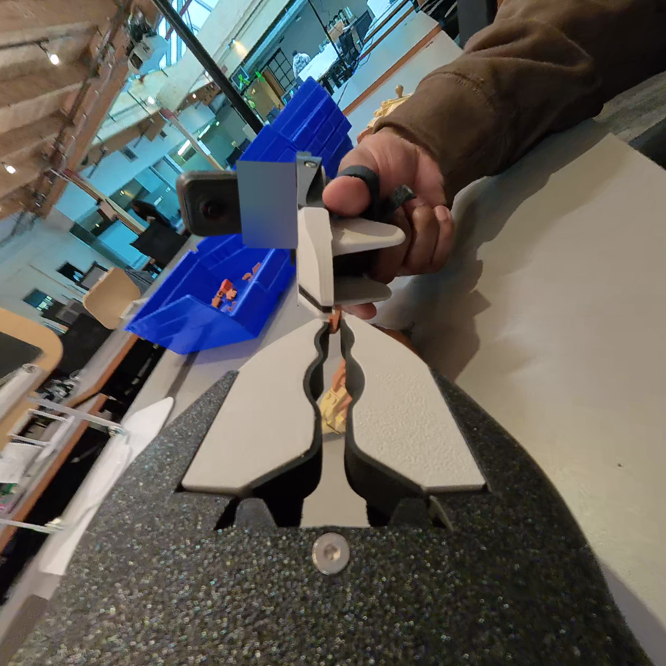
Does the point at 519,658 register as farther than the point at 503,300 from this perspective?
No

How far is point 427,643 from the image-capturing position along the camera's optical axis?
0.039 meters

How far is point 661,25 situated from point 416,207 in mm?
216

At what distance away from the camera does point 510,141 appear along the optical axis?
0.247 m

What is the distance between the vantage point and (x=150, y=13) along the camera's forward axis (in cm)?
456.9

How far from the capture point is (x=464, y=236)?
10.68 inches

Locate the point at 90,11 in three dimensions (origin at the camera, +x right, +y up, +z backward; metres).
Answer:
(-3.072, 4.078, -4.087)

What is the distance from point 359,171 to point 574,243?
0.145 m

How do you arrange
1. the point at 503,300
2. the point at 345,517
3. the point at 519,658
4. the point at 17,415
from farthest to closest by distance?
the point at 17,415 → the point at 503,300 → the point at 345,517 → the point at 519,658

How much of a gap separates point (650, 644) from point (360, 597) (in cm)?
12.1

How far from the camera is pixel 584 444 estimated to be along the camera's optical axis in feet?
0.433

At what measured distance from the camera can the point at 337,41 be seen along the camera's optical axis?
4799 mm

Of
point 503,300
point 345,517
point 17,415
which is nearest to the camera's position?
point 345,517

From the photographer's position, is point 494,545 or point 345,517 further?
point 345,517

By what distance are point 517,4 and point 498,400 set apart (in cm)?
29.9

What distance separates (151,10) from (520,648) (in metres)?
6.912

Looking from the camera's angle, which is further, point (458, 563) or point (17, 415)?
point (17, 415)

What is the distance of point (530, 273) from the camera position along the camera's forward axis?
20.5 centimetres

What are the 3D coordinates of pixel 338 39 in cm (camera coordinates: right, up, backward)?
(10.4, 438.2, -476.6)

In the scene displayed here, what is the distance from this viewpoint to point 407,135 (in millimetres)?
231

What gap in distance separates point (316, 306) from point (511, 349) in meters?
0.120

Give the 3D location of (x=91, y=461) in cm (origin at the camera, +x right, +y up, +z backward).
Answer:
(-110.0, -59.1, -139.8)

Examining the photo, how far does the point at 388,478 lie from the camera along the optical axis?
0.213ft
